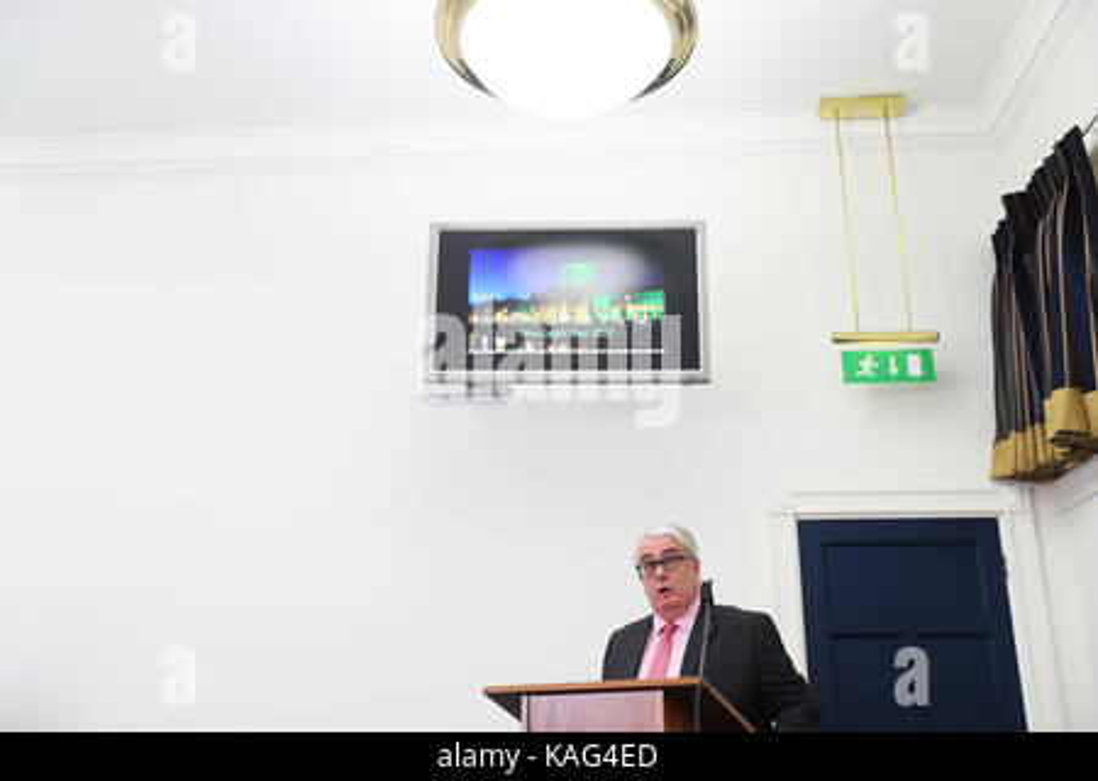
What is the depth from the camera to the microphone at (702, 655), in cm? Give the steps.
Opposite edges: (707, 580), (698, 730)
Real size across the view ≈ 33.7 cm
Apparent size = √((707 - 698)² + (730 - 580)²) = 150 px
Focal length ≈ 1030 px
Distance = focal length · real size / apparent size = 1030 · 33.7 / 150 = 231.4 cm
